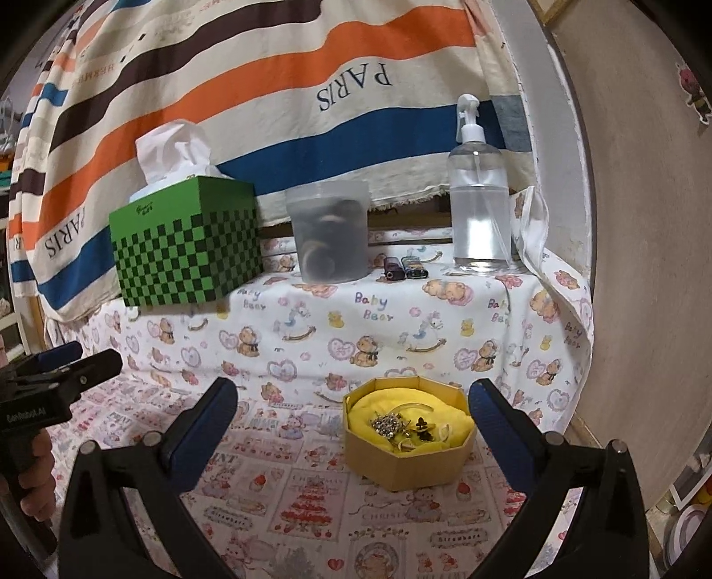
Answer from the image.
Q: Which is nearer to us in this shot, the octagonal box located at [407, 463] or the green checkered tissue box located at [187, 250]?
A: the octagonal box
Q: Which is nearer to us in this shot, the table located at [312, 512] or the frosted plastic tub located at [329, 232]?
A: the table
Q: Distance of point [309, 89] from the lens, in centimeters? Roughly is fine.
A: about 28 centimeters
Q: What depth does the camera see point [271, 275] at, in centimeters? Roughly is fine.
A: about 34 centimeters
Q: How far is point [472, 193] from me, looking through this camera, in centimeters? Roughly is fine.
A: about 26 centimeters
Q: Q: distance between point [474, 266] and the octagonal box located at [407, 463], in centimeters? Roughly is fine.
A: about 22 centimeters
